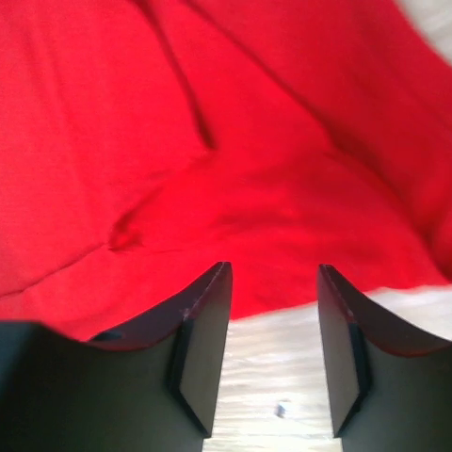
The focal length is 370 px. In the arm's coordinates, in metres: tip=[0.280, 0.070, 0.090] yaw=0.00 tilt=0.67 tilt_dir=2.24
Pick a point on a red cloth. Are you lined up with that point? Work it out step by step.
Red cloth: pixel (163, 138)
Where the gripper would land if it went straight down: (331, 216)
Offset right in the image: about -0.116 m
Offset up in the image: about 0.037 m
Image right, in the arm's axes = (cos(yaw), sin(yaw)) = (cos(0.00), sin(0.00)) = (1.000, 0.000)
Image up, in the arm's axes = (-sin(yaw), cos(yaw)) = (0.000, 1.000)
Move = offset right * image right + offset up * image up = -0.116 * (1.000, 0.000) + 0.037 * (0.000, 1.000) = (-0.116, 0.037) m
Target = tip + move = (0.280, 0.070) + (-0.116, 0.037) = (0.164, 0.107) m
Distance to move = sqrt((-0.116)^2 + 0.037^2) = 0.122 m
Lined up (within 0.02 m)? 0.122 >= 0.02, so no
